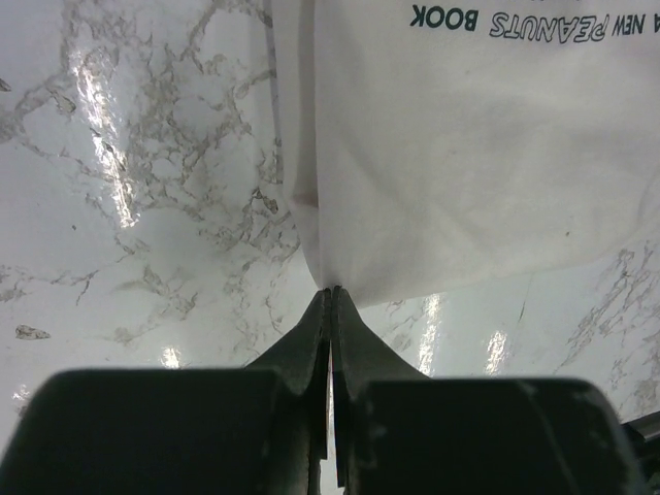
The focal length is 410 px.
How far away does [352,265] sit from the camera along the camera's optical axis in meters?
0.159

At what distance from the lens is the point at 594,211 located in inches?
7.80

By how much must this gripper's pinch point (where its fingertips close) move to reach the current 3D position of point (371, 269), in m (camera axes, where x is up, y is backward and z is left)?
(0.010, -0.014, -0.016)

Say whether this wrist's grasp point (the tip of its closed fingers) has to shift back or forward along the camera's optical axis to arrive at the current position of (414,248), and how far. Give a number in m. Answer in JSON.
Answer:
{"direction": "forward", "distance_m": 0.019}

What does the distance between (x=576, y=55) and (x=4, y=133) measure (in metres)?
0.202

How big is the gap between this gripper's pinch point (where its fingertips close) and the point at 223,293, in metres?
0.050

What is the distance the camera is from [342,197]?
0.491 feet

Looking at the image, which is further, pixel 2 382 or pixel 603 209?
pixel 603 209

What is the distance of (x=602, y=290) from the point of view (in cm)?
25.4

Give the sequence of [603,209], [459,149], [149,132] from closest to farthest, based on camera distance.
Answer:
[149,132] → [459,149] → [603,209]

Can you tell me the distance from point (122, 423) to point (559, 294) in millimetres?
260

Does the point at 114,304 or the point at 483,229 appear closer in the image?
the point at 114,304

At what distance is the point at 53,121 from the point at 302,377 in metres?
0.113

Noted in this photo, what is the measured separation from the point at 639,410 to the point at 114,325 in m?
0.436

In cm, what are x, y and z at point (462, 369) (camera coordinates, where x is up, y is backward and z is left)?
(-7.4, -24.8, -7.8)

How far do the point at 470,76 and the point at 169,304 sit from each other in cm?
14.6

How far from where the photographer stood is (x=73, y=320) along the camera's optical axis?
155 millimetres

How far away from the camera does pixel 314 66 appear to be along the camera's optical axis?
0.133 metres

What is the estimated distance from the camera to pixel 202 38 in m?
0.124

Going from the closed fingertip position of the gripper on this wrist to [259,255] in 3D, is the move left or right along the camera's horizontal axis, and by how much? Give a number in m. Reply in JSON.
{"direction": "left", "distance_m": 0.030}

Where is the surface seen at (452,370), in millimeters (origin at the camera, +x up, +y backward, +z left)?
(-74, -245, -71)

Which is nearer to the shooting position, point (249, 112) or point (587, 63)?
point (249, 112)

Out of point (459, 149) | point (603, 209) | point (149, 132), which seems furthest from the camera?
point (603, 209)

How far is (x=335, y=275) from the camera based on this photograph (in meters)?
0.158

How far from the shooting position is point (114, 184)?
0.136 m

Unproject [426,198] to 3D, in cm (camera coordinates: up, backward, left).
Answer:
(2.0, -16.0, -3.6)

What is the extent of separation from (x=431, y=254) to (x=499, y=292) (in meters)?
0.075
